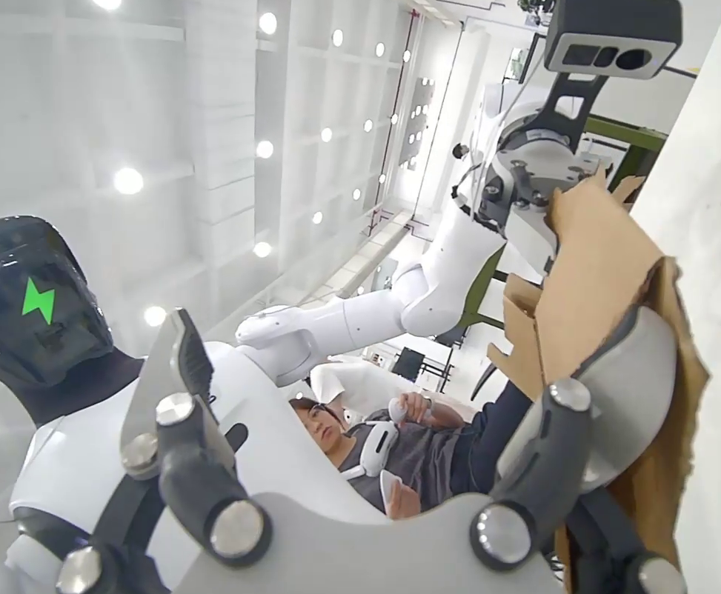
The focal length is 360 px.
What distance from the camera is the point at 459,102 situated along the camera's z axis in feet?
21.04

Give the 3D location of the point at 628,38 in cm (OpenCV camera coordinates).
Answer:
(14.0, -13.7, 16.1)

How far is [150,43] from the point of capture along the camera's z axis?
3.66 metres

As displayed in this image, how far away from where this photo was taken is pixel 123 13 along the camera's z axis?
3.29m

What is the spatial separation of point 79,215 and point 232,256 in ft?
6.57

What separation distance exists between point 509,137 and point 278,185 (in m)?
5.75

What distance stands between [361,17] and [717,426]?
7.37 metres

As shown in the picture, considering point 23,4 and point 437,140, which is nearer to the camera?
point 23,4

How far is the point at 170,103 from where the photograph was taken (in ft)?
13.50

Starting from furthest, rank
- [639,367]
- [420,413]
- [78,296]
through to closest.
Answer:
[420,413] → [78,296] → [639,367]

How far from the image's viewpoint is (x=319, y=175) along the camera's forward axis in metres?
6.42

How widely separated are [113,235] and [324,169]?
3.56 meters

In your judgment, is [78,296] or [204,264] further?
[204,264]

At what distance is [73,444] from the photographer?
372 mm

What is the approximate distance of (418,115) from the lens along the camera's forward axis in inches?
277.05

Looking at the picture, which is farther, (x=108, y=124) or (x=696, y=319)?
(x=108, y=124)

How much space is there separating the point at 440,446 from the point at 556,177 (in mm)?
915

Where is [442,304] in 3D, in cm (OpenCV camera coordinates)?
(11.8, 1.1, 52.9)

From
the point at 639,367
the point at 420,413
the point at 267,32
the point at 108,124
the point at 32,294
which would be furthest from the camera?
the point at 267,32

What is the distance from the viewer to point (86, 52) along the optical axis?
3241 millimetres

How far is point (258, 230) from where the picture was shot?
19.160 feet

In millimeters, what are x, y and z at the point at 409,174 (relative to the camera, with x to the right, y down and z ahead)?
(978, -2637, 7420)

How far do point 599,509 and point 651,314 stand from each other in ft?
0.17
